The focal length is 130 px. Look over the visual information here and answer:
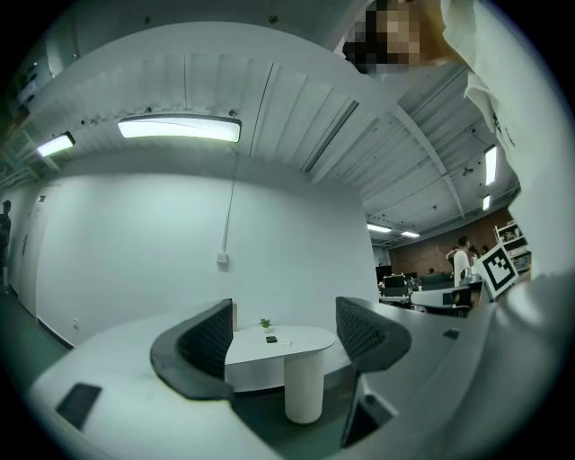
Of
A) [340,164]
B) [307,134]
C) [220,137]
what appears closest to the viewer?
[220,137]

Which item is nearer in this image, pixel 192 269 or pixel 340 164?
pixel 192 269

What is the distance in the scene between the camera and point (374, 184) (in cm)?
206.9

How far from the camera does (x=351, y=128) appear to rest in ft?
3.865

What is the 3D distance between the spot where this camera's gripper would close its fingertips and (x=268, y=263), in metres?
1.192

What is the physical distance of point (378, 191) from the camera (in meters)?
2.238

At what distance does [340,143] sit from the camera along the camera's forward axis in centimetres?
137.2

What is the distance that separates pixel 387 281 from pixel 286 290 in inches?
140.26

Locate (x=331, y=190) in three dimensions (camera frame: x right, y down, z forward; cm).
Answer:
(67.4, -62.4, 192.5)

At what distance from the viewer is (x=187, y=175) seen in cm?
124.6

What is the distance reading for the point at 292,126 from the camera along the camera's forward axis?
1.228m

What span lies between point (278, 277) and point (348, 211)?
138.3 centimetres

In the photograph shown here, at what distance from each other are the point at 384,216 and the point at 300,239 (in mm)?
3103

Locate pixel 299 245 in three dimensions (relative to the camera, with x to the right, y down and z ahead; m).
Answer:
(0.135, 0.153, 1.437)

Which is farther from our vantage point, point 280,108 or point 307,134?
point 307,134

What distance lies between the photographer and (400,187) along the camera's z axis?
2.047 metres

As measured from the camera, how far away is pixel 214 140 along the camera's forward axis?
1.301m

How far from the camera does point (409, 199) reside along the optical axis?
2383mm

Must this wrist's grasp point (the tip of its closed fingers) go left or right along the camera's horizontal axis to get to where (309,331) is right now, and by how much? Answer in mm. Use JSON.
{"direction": "right", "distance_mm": 166}

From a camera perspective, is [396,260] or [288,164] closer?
[288,164]

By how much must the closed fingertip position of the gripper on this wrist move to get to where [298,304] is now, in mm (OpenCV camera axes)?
(106, 655, 1113)

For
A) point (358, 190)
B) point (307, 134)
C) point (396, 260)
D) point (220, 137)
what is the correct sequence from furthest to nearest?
point (396, 260) → point (358, 190) → point (307, 134) → point (220, 137)

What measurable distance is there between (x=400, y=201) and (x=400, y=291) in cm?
224.0

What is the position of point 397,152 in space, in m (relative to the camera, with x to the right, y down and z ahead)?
(1.507, -1.084, 1.384)

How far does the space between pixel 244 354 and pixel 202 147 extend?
81.03 inches

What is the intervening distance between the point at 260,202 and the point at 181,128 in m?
1.021

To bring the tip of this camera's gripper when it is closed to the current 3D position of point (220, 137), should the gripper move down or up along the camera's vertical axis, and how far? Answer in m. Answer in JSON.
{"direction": "up", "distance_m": 0.847}
